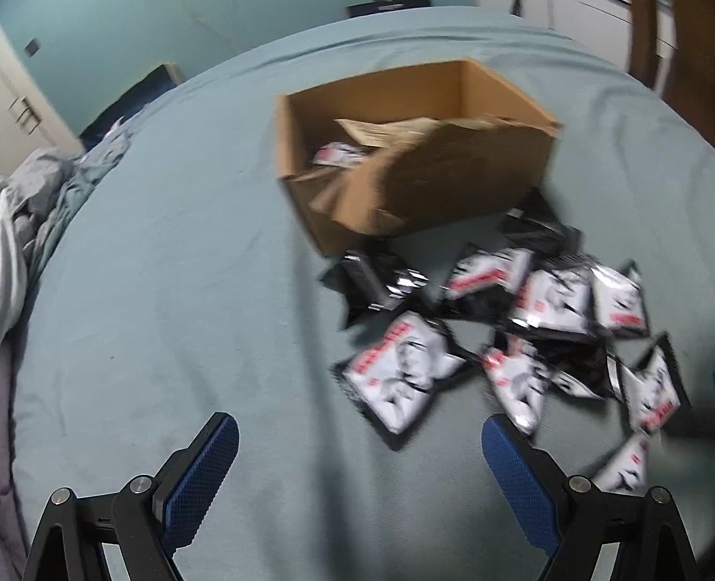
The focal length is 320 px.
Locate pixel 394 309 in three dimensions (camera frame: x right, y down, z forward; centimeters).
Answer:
(2.1, 1.1, 18.2)

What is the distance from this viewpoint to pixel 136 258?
11.22 inches

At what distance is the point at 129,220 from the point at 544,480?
1.497 feet

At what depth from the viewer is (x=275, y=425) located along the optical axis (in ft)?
0.564

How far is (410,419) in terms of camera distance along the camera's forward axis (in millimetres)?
155

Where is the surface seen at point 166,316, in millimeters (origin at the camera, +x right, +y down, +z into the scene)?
(-156, 17, 233)

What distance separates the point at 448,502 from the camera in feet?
0.442

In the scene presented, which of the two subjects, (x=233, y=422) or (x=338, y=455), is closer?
(x=233, y=422)

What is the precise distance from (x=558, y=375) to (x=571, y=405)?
2.8 centimetres

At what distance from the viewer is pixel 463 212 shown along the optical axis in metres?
0.213

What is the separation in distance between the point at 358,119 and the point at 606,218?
22.5 centimetres

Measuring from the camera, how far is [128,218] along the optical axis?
33.6cm

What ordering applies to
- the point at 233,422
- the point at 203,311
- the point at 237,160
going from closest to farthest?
the point at 233,422, the point at 203,311, the point at 237,160

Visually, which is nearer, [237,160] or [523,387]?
[523,387]

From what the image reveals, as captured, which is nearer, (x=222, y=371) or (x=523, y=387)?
(x=523, y=387)

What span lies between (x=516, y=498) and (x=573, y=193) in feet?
0.788

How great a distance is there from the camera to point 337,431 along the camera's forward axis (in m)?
0.165

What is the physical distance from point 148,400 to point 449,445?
211 mm

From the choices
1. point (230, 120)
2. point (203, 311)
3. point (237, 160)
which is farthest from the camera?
point (230, 120)

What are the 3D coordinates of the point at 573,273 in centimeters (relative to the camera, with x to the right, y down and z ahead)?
(11.5, -1.2, 14.6)

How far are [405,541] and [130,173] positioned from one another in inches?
23.38

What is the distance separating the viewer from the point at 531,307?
0.508 ft

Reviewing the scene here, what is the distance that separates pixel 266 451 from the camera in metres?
0.165
